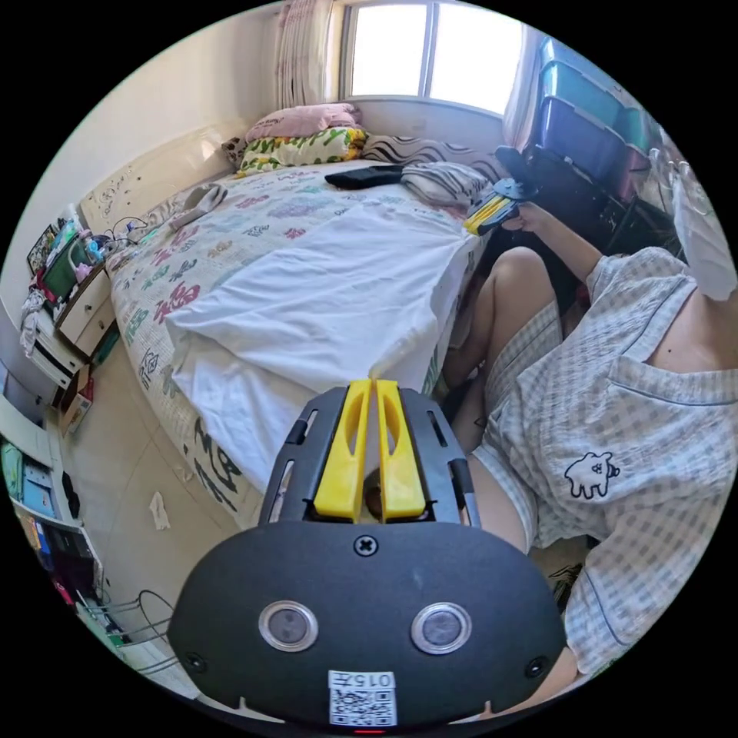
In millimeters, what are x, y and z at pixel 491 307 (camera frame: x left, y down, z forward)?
(-339, -194, 540)

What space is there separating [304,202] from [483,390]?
83.8cm

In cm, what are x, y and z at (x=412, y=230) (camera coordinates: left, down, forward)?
(-9.6, -34.7, 44.0)

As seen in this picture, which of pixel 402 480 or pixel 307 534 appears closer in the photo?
pixel 307 534

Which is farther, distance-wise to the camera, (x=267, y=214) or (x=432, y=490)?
(x=267, y=214)

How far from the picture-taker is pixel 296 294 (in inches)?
12.49

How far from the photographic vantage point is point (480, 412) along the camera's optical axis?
62.8cm

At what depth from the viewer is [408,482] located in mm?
68

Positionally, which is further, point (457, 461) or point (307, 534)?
point (457, 461)

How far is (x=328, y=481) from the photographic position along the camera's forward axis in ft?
0.223

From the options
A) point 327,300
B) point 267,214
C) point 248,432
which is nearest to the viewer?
point 248,432

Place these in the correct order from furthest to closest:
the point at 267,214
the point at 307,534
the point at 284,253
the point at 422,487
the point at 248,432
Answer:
the point at 267,214
the point at 284,253
the point at 248,432
the point at 422,487
the point at 307,534

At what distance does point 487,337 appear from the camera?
0.594m

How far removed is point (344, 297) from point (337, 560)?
316 mm

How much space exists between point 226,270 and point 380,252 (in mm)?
328

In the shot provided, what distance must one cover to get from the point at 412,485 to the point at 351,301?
0.929ft

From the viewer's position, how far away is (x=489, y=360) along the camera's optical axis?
599 mm

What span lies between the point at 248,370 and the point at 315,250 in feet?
0.974

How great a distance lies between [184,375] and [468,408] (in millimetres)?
713

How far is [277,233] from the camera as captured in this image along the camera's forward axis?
42.8cm

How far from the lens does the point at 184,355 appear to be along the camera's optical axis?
23.4 centimetres

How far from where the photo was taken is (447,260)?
41.1 centimetres

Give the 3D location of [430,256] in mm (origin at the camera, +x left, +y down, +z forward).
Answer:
(-120, -245, 392)
